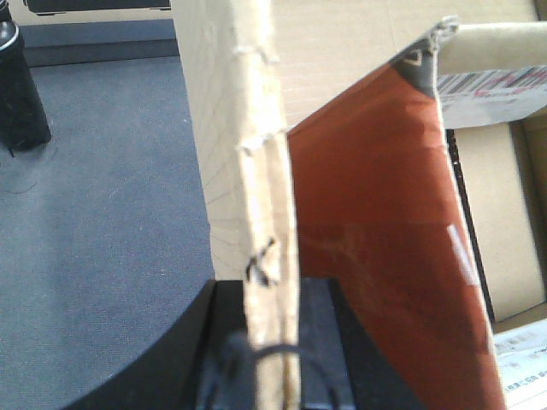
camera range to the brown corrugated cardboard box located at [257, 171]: 82 millimetres
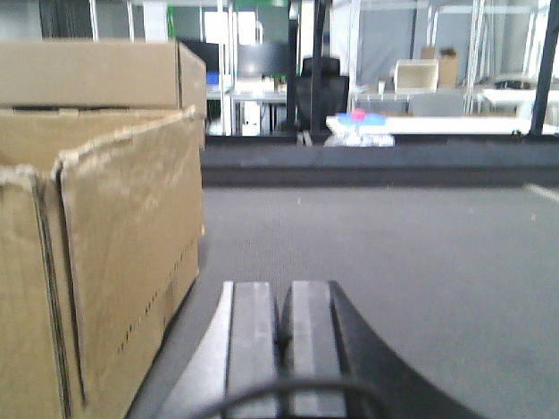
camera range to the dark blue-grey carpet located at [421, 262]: 572 millimetres
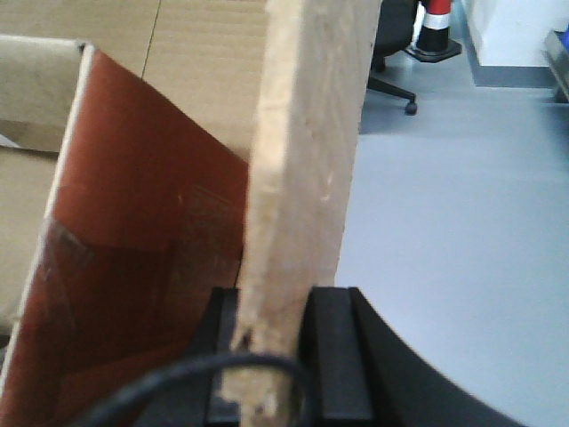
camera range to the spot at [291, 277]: 93 millimetres
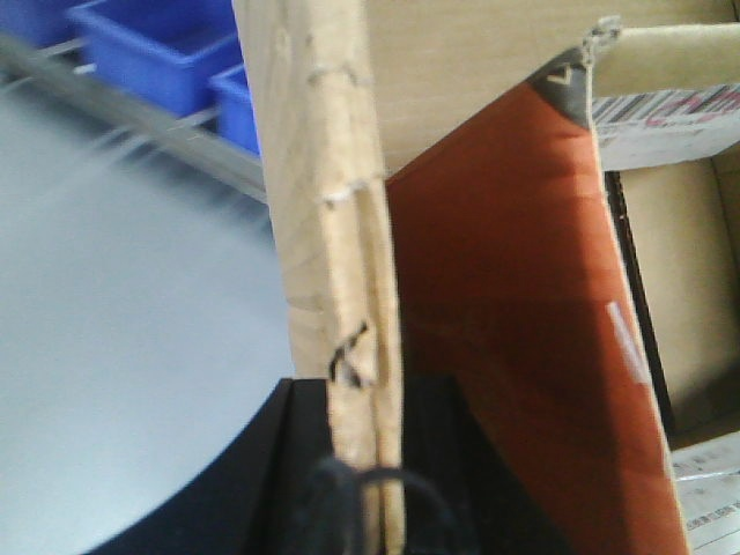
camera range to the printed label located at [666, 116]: 172 millimetres
